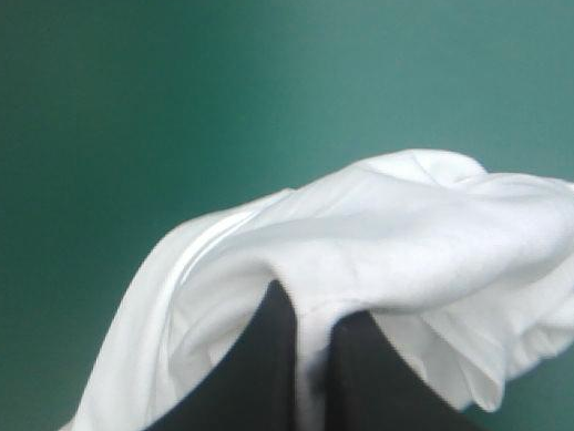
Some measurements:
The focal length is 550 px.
(1) Which is nearest the camera out of pixel <537, 380> and pixel <134, 205>? Tell me briefly.
Solution: Pixel <537, 380>, by the look of it.
(2) Need depth of pixel <173, 142> from the camera. Tell me briefly.
Solution: About 26.6 cm from the camera.
(3) Can you tell how far pixel <49, 109> is from the camera? Tell me briefly.
Solution: Looks like 28.6 cm.
